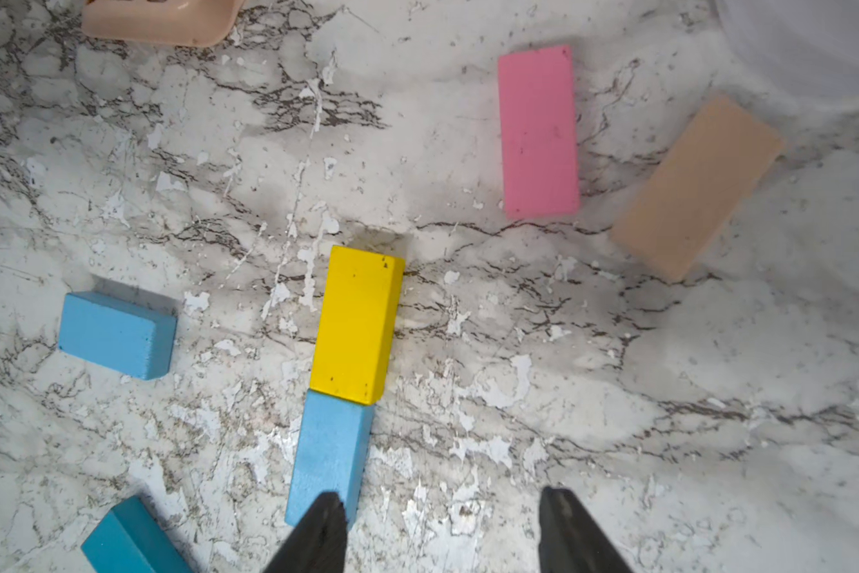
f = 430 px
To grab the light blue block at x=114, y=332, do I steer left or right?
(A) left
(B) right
A

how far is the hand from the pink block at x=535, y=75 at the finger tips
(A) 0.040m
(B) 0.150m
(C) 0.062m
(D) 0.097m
B

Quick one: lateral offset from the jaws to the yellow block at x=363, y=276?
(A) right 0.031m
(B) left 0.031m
B

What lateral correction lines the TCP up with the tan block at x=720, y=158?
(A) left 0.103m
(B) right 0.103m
B

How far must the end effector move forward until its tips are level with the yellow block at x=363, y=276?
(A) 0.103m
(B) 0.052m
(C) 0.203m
A

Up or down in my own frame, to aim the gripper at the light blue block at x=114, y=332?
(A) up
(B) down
B

